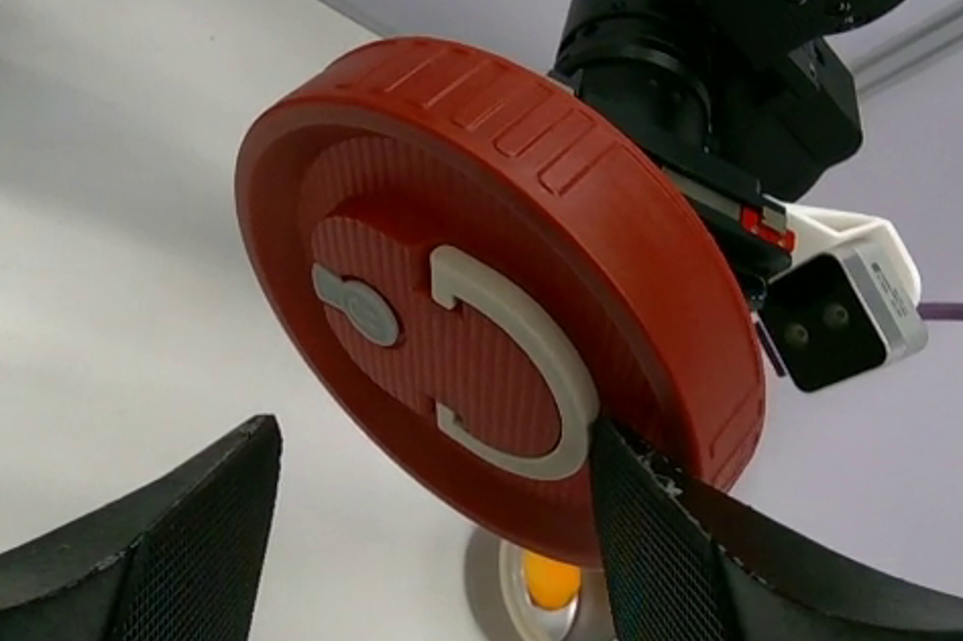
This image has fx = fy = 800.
Horizontal alignment with the metal bowl seen at (532, 633) requires moving which way, left or right? -> Right.
How far forward is the metal bowl seen at (532, 633), measured from the fingertips along where the gripper points? -> 9.4 cm.
